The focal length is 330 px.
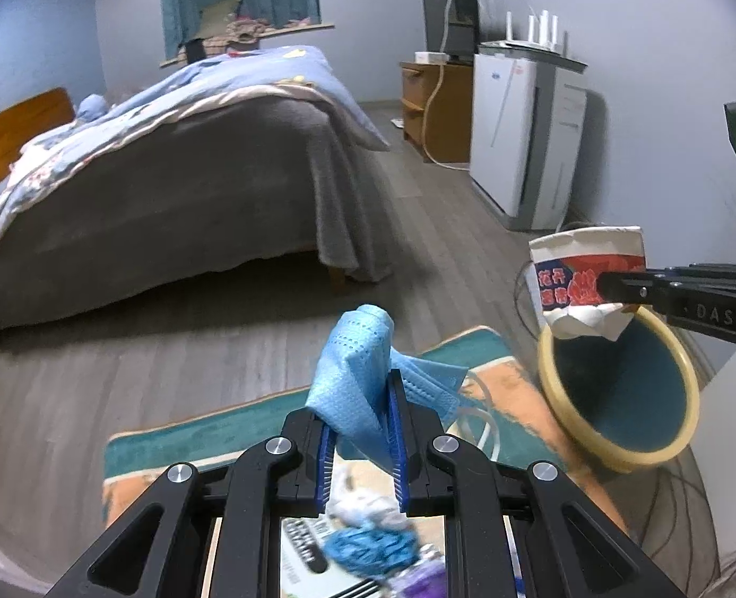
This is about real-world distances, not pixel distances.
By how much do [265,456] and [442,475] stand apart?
0.043 metres

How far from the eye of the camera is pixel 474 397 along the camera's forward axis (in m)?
0.325

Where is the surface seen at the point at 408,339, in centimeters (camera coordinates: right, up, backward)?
(8.8, -8.9, -70.6)

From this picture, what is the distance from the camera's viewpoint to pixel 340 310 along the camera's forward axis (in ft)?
2.558

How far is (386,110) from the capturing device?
256.2 cm

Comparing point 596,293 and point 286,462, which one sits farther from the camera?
point 596,293

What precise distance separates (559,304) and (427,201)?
1047 millimetres

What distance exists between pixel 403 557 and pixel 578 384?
1.480 ft

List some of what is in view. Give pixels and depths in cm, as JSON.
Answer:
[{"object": "printed box", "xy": [310, 578], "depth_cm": 19.3}, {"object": "yellow-rimmed teal bin", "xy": [623, 392], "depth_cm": 40.9}, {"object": "patterned rug", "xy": [162, 451], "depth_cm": 28.3}, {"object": "crumpled blue face mask", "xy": [358, 377], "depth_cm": 10.0}]

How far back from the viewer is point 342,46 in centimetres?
230.3

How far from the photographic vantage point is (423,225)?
1.046 metres

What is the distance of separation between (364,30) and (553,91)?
7.967 feet

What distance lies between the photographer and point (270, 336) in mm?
730

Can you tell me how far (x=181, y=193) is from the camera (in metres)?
0.586

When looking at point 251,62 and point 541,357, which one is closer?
point 541,357

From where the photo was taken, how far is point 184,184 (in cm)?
57.8

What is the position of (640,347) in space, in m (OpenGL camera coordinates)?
(0.421, -0.073, -0.370)
